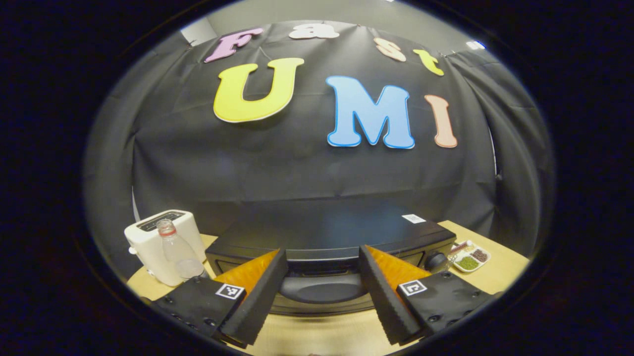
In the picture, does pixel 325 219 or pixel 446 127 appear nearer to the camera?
pixel 325 219

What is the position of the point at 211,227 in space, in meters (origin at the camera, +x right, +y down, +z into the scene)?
(-0.408, 0.200, 0.484)

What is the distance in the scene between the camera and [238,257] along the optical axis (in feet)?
0.469

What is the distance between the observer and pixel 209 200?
0.465 m

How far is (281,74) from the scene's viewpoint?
0.444 m

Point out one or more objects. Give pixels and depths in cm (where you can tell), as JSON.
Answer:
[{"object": "electric oven", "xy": [327, 237], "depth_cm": 20.1}, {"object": "divided dish", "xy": [471, 257]}, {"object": "clear bottle", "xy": [175, 250]}]

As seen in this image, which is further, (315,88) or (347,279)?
(315,88)

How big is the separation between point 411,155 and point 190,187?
853mm

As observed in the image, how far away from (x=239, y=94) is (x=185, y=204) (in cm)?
51.3

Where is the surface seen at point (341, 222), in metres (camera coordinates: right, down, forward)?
(0.039, 0.076, 0.253)

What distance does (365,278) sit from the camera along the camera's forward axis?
10.7 centimetres

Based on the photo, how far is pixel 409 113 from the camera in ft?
1.699

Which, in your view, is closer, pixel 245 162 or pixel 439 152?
pixel 245 162

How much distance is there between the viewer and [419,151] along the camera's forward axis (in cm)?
53.6

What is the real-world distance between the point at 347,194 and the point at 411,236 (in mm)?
346

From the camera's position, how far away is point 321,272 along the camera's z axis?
0.475 feet

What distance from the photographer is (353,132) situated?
50.0 cm
